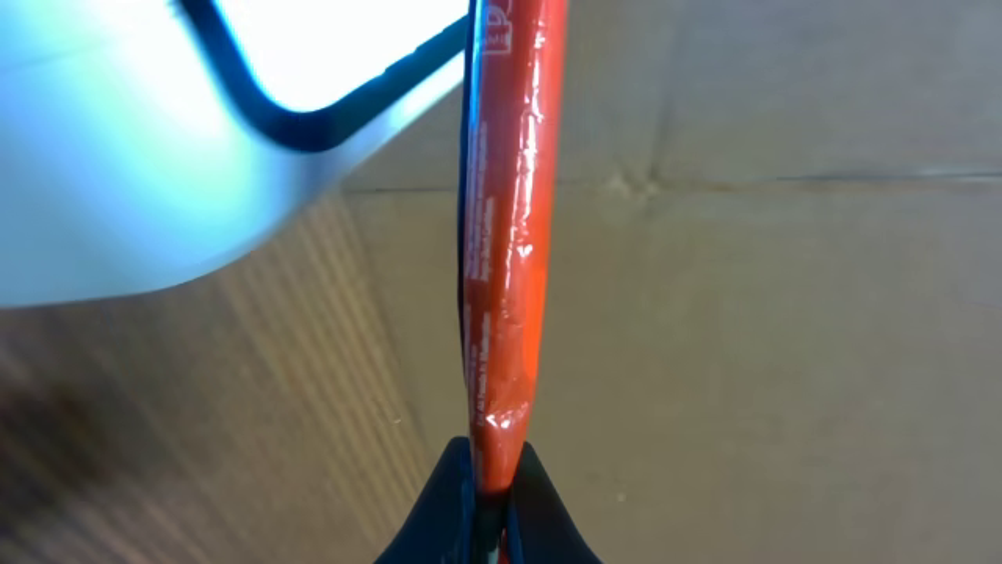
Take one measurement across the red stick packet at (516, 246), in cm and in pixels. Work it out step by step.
Actual size ~ 1.2 cm
Edge pixels: (461, 243), (548, 249)
Size in the image = sqrt((548 - 461)**2 + (249 - 243)**2) = 87 px
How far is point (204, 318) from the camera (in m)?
0.136
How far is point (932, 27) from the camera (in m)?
0.137
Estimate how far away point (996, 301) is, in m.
0.176
